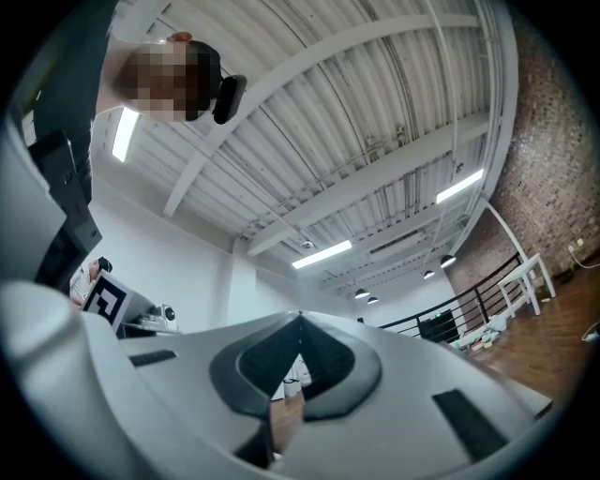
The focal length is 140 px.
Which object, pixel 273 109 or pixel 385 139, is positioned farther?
pixel 385 139

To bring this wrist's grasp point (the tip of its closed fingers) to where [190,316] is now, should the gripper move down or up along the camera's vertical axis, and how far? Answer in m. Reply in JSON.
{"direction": "down", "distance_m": 1.112}

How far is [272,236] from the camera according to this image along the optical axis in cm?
243.0

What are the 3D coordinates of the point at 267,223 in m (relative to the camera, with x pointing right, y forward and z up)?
(-0.592, 2.650, 0.268)

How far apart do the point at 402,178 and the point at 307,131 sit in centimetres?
184.0

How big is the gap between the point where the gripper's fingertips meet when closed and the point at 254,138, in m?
1.909

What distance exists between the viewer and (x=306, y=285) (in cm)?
452.1

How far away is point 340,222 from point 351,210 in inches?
14.01

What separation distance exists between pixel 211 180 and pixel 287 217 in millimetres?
1340

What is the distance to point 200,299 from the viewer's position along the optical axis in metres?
1.864

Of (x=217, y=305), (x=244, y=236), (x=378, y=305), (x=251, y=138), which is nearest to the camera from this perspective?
(x=251, y=138)

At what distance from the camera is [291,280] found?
12.992 feet

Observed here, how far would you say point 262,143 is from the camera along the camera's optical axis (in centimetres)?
152.6

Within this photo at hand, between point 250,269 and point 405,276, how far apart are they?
559.4 centimetres

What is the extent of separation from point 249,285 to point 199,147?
230.4 centimetres

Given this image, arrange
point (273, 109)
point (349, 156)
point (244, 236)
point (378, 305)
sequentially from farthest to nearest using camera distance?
point (378, 305) → point (244, 236) → point (349, 156) → point (273, 109)

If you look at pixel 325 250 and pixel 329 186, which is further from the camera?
pixel 325 250

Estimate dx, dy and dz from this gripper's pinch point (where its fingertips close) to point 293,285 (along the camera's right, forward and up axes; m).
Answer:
(-0.133, 3.910, -1.350)

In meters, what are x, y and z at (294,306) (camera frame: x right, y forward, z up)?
(-0.106, 3.657, -1.881)

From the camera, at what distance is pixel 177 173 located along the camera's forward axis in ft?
5.178

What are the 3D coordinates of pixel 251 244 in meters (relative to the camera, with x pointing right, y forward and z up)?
(-0.944, 2.760, -0.132)

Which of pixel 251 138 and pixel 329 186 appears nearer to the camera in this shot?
pixel 251 138

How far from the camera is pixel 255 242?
2.690 metres

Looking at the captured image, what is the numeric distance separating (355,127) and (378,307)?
5.848 meters

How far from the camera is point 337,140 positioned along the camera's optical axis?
1.573 metres

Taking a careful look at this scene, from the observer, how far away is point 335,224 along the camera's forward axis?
2.858 metres

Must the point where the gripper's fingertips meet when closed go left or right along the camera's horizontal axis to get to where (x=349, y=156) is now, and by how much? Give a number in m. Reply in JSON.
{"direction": "right", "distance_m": 0.714}
